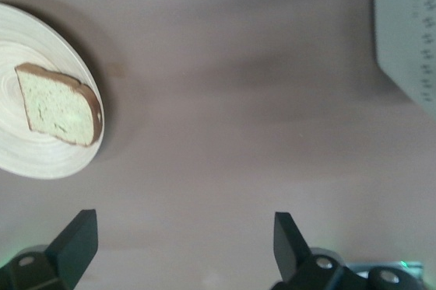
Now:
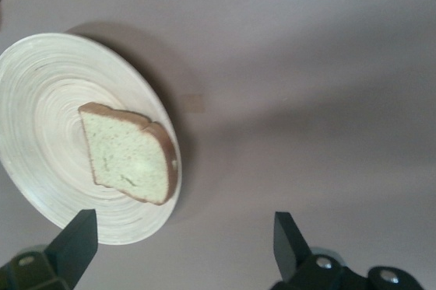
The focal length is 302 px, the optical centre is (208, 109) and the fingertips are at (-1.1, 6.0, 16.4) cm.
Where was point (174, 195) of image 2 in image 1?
[98, 140]
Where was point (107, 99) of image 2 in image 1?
[41, 61]
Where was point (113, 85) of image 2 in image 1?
[47, 50]
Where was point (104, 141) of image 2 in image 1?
[40, 96]
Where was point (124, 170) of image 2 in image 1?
[57, 120]
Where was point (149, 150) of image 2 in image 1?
[78, 106]
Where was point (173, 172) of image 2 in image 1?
[98, 122]
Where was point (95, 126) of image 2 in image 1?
[31, 83]
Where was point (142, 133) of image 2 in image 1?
[73, 92]
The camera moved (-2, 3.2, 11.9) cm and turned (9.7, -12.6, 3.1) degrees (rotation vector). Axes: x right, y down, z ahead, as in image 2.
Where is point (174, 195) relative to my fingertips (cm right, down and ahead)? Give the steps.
Same point in image 1: (98, 140)
Lens distortion: small
Without the rotation = (98, 140) rotated by (-9.7, 12.6, -3.1) degrees = (170, 194)
Disparity in x = 170 - 174 = -4 px, too small to triangulate
Estimated depth ≈ 36.1 cm
Right of the camera = (x - centre x) · depth / focal length = (174 - 208) · 36.1 / 302 = -4.1 cm
Down from the camera = (y - centre y) · depth / focal length = (195 - 109) · 36.1 / 302 = 10.3 cm
From the fingertips = (right, down, depth) - fingertips = (-4.1, 10.3, 36.1) - (-1.1, 6.0, 16.4) = (-3.0, 4.3, 19.7) cm
If I closed now, would that point be between the fingertips? no
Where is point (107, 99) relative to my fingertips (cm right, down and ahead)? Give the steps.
Same point in image 1: (41, 61)
Lens distortion: small
Without the rotation = (41, 61) rotated by (-9.7, 12.6, -3.1) degrees = (120, 121)
Disparity in y = 121 - 99 = 22 px
Pixels from centre = 121 - 109 = 12 px
Depth = (focal length · move down - pixels from centre · move ahead) / disparity = (302 · 3.2 - 12 · 11.9) / 22 = (966.4 - 142.8) / 22 = 823.6 / 22 = 37.4 cm
Right of the camera = (x - centre x) · depth / focal length = (107 - 208) · 37.4 / 302 = -12.5 cm
Down from the camera = (y - centre y) · depth / focal length = (99 - 109) · 37.4 / 302 = -1.2 cm
From the fingertips = (right, down, depth) - fingertips = (-12.5, -1.2, 37.4) - (-1.1, 6.0, 16.4) = (-11.4, -7.2, 21.0) cm
If I closed now, would that point be between the fingertips? no
